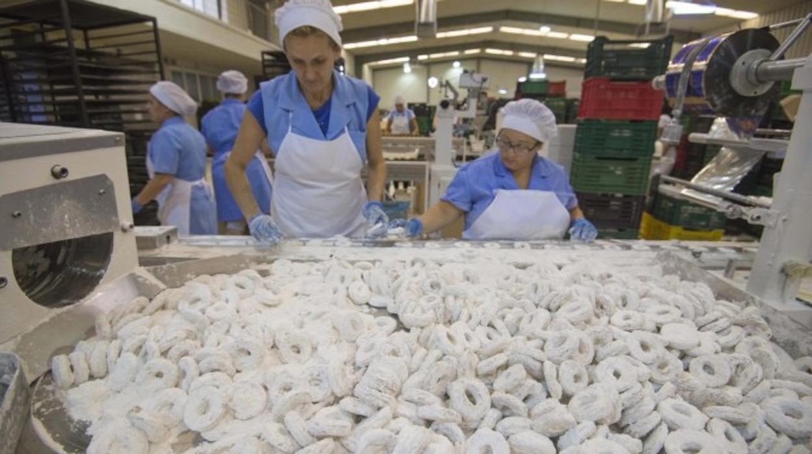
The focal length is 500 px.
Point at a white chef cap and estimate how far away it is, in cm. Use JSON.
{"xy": [529, 118], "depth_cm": 207.8}
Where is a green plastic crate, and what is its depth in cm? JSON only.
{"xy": [615, 138], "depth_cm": 355.7}
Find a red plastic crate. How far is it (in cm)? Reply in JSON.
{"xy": [619, 100], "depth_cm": 349.2}
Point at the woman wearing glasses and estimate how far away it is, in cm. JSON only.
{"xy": [510, 188], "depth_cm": 213.3}
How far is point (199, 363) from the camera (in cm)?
129.2
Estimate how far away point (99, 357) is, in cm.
129.6
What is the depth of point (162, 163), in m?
2.787
